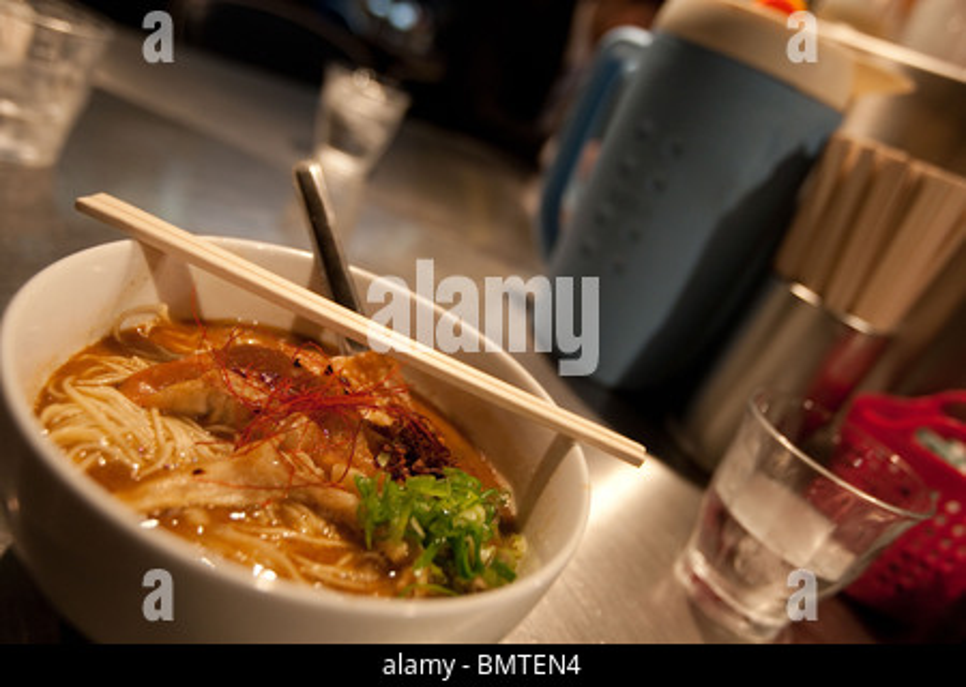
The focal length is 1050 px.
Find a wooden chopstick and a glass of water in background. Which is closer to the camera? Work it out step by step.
Wooden chopstick: at (350, 323), depth: about 32.9 cm
Glass of water in background: at (793, 516), depth: about 42.1 cm
Depths: 32.9 < 42.1
Closer to the camera: wooden chopstick
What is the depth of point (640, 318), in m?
0.530
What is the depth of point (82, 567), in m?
0.247
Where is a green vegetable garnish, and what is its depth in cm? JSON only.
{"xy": [441, 529], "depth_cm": 30.5}
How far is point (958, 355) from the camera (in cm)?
57.1
